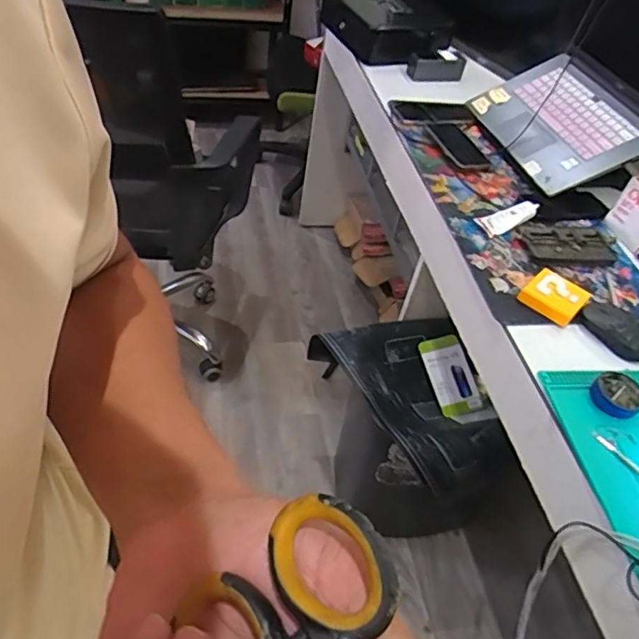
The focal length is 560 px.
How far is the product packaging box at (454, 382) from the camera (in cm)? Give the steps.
Edge pixels: (428, 339), (461, 421)
Real size across the line of sight ≈ 18.1 cm
Size in pixels = √((461 - 428)² + (421 - 339)²) = 88 px
Distance = focal length · real size / size in pixels = 560 · 18.1 / 88 = 115.2 cm
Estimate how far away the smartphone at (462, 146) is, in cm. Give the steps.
Edge pixels: (436, 123), (481, 171)
Real size across the line of sight ≈ 13.5 cm
Size in pixels = √((481 - 436)² + (171 - 123)²) = 66 px
Distance = focal length · real size / size in pixels = 560 · 13.5 / 66 = 114.5 cm
